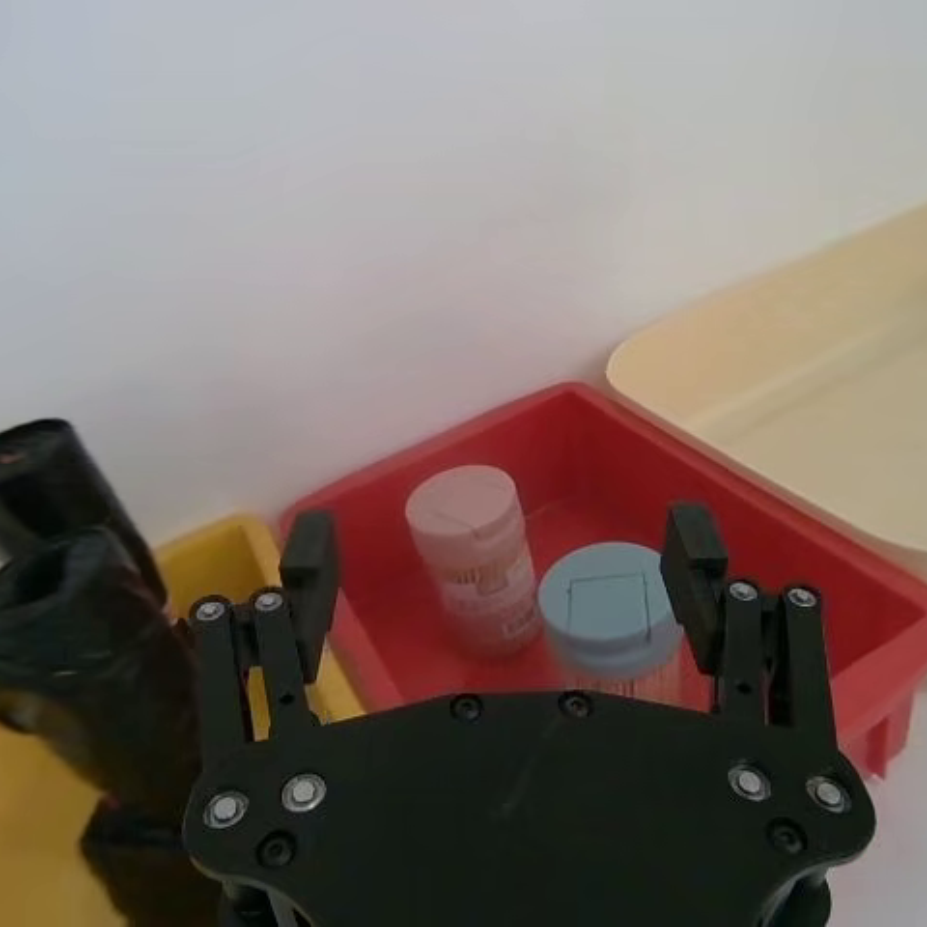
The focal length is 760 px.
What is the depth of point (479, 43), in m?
0.360
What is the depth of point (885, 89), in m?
0.480
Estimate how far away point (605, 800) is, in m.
0.100
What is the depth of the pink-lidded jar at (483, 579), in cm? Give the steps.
Actual size ~ 9.1 cm
Opposite edges: (451, 469), (506, 654)
Size in pixels = sqrt((506 - 451)**2 + (654 - 469)**2) = 193 px
Depth = focal length * actual size / size in pixels = 760 * 9.1 / 193 = 35.8 cm
